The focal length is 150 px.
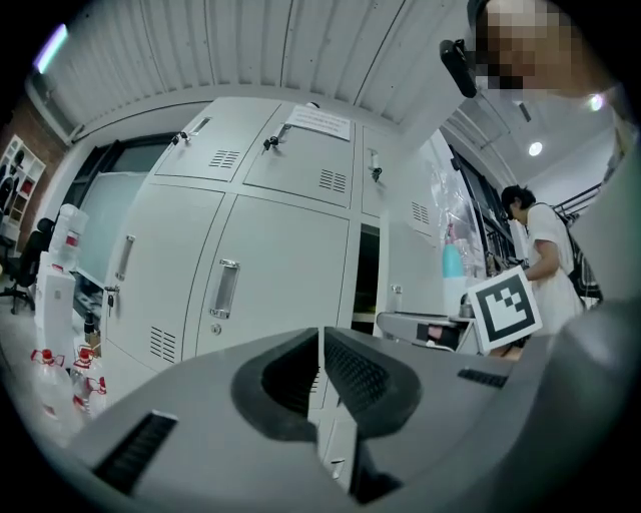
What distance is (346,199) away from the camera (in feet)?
1.174

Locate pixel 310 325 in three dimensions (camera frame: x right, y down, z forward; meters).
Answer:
(-0.022, 0.131, 0.270)

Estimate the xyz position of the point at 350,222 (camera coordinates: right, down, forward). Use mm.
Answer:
(64, -77, 344)

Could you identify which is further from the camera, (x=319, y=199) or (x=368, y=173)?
(x=368, y=173)

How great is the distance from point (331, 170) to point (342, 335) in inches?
15.52

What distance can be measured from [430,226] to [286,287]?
455 millimetres

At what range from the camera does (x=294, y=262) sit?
0.960 ft

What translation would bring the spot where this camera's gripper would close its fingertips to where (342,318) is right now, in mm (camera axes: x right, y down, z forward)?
(30, 71, 177)

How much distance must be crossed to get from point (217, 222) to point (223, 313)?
18.0cm

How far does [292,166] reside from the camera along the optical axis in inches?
13.68

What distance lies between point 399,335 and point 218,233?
0.356 meters

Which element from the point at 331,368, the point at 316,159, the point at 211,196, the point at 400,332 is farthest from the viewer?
the point at 316,159

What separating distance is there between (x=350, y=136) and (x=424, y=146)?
1860mm

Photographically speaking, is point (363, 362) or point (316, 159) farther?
point (316, 159)

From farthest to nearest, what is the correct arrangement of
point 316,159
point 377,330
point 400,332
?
1. point 316,159
2. point 377,330
3. point 400,332

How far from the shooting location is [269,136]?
1.174 ft

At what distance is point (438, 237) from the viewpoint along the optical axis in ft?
1.358

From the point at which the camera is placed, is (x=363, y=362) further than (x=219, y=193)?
No

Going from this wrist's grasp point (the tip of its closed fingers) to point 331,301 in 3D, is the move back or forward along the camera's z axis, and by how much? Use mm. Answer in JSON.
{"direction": "forward", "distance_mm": 181}

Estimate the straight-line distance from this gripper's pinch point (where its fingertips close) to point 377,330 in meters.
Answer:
0.129

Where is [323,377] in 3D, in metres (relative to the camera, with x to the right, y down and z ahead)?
(0.001, 0.237, 0.249)

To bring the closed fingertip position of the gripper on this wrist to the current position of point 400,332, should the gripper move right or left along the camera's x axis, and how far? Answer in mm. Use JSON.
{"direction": "right", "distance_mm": 92}

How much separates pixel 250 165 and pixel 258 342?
1.287 ft

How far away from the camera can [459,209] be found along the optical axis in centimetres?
63.6

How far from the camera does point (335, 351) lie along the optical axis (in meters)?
0.094

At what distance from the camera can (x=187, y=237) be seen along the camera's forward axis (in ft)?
0.822

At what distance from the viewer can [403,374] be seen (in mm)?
49
